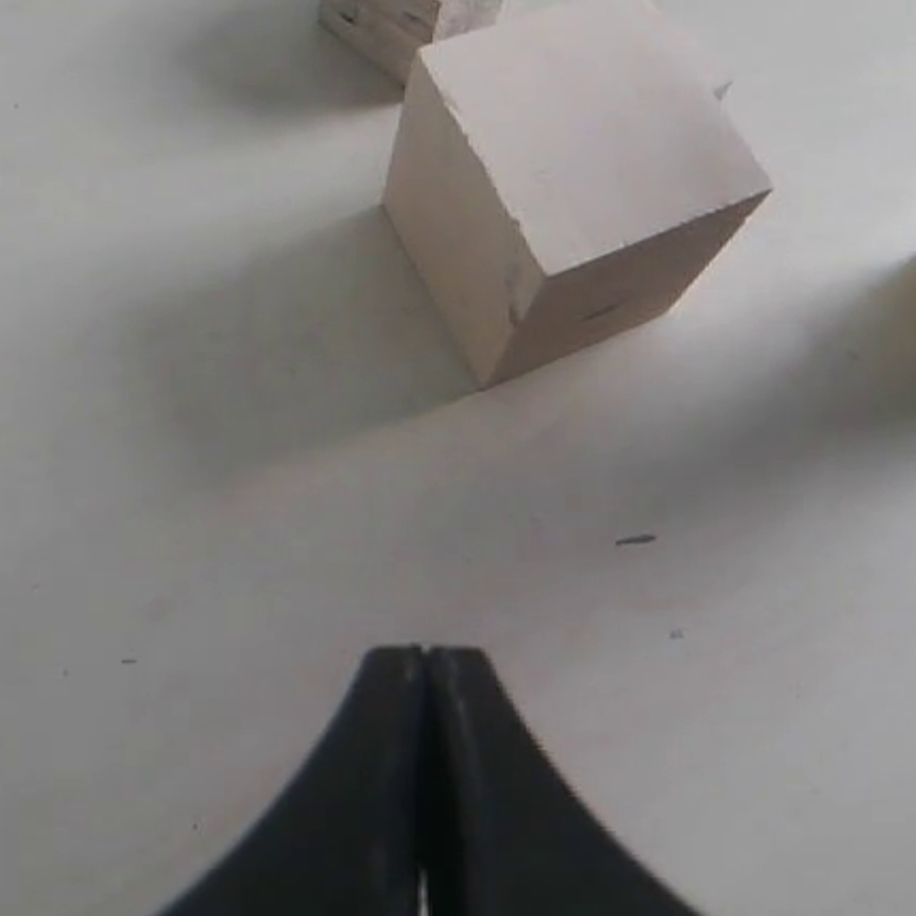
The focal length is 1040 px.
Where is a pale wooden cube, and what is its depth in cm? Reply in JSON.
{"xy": [571, 169], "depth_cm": 29.7}
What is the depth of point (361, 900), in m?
0.07
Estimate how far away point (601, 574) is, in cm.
34.0
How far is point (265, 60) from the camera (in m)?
0.39
